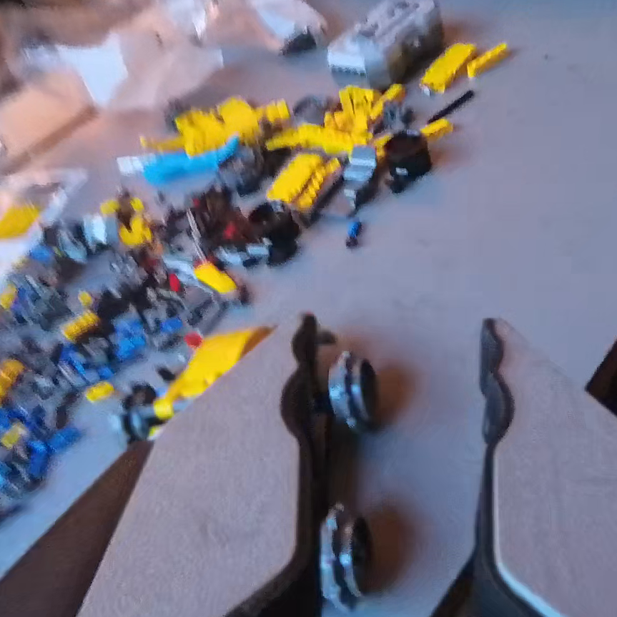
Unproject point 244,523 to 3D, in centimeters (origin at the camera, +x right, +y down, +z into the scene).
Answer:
(-0.8, 3.0, 7.8)

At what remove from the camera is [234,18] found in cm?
64.4

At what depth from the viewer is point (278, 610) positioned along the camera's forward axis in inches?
2.63

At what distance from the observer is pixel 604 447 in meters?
0.083

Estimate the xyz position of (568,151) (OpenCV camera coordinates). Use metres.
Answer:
(0.173, -0.102, 0.370)

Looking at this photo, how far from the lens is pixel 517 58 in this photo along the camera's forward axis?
18.46 inches

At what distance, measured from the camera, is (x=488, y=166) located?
0.389 metres

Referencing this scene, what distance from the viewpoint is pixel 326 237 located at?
0.395 m

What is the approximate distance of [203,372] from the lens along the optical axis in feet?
0.875

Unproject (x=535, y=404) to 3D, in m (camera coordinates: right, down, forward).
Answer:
(0.040, 0.017, 0.094)

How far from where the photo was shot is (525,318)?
29.2 centimetres

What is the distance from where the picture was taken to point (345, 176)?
42.3 cm
